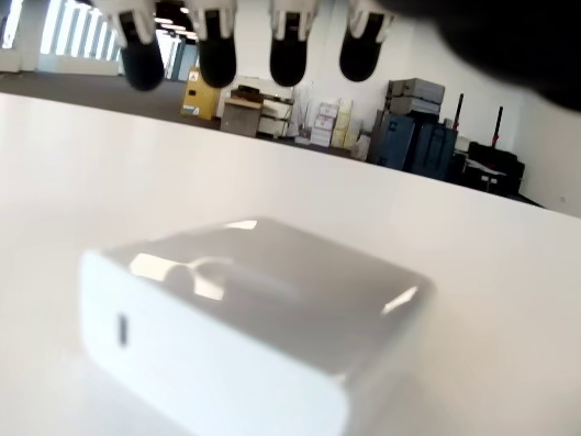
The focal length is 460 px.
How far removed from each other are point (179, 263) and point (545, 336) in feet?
0.485

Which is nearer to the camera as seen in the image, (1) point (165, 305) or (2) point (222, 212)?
(1) point (165, 305)

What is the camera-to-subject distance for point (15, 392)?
0.075 m

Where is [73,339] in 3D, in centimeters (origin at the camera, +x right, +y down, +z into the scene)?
(-5.3, 3.1, 10.0)

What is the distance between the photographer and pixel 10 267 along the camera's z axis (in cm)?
12.4

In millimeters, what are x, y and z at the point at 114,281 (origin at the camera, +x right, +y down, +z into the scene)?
(-33, 12, 82)

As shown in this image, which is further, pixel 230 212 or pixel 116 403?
pixel 230 212

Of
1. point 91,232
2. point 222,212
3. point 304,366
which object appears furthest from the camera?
point 222,212

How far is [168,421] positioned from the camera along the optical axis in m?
0.083

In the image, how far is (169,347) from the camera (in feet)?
0.256

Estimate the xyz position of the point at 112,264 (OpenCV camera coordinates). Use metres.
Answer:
(-0.033, 0.009, 0.081)

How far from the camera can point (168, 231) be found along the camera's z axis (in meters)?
0.191

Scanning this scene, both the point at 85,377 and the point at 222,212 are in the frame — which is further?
the point at 222,212

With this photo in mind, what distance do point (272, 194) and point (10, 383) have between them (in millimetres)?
234

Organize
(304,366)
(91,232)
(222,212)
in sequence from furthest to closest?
(222,212)
(91,232)
(304,366)

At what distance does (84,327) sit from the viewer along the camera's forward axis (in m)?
0.091

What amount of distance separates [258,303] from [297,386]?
2.0 centimetres

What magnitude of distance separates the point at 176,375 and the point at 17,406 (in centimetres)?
3.5

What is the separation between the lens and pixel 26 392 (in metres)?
0.076

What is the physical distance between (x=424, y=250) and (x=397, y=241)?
17mm

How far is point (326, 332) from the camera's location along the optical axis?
0.076 meters

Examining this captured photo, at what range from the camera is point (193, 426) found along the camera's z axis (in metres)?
0.080
